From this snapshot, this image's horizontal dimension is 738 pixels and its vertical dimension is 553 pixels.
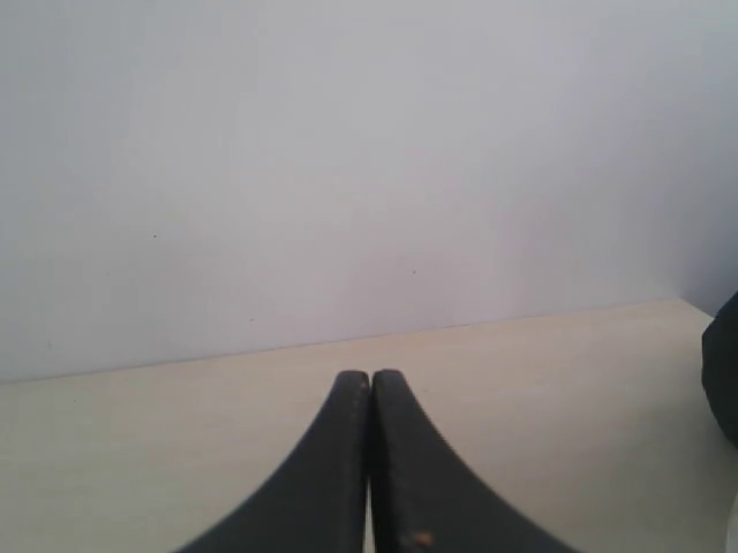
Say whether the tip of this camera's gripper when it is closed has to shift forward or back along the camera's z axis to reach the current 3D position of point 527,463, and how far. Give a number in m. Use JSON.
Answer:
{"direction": "forward", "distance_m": 0.343}

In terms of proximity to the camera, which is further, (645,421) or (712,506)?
(645,421)

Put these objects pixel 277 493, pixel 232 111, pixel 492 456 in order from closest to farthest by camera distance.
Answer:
pixel 277 493
pixel 492 456
pixel 232 111

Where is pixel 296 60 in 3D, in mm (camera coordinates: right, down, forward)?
(-74, -202, 599)

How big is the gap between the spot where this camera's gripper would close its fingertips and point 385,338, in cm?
59.0

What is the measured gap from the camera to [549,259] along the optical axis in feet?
2.30

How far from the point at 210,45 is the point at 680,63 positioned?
1.664ft

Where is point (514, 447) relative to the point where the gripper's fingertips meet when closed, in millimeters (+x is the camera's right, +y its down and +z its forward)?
(123, 131, 363)

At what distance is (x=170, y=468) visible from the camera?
1.643 ft

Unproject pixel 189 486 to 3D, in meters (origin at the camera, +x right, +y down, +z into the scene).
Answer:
(-0.147, 0.194, 0.475)

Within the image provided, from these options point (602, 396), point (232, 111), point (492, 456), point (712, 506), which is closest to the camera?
point (712, 506)

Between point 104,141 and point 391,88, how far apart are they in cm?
31.3

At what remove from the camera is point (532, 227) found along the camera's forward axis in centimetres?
68.5

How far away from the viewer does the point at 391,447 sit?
0.09m

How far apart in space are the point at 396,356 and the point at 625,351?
0.25m

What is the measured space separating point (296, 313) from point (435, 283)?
0.574 ft

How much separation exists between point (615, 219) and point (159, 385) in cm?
56.9

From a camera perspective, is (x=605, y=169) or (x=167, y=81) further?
(x=605, y=169)

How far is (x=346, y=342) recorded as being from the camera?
2.315ft

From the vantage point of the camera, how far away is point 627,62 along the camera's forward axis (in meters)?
0.63

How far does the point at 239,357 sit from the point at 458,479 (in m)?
0.65

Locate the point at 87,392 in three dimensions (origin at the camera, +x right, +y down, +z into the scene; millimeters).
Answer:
(-319, 159, 653)

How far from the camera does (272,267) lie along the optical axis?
0.68 meters

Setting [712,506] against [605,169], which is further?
[605,169]

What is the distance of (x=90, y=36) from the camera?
0.58m

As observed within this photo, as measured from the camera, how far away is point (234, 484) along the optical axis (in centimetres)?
47.2

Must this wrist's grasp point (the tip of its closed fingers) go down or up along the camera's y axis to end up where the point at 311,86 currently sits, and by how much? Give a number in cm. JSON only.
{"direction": "up", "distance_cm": 21.2}
